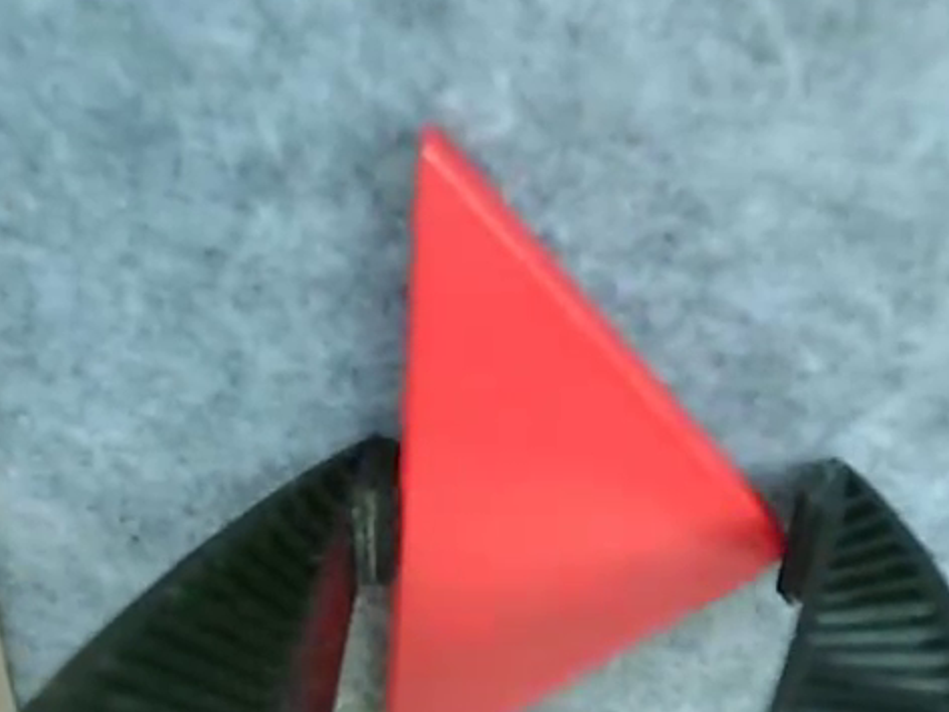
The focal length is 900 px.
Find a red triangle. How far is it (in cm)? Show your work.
Pixel: (576, 517)
Edges: (403, 454), (736, 472)
Span in pixels = √((736 - 403)² + (472 - 454)²) = 333 px
True span ≈ 4.0 cm
Distance from the camera = focal length · true span / span in pixels = 900 · 4.0 / 333 = 10.8 cm
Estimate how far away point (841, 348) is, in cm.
10.7
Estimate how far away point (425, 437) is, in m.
0.104
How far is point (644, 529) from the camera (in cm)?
11.0
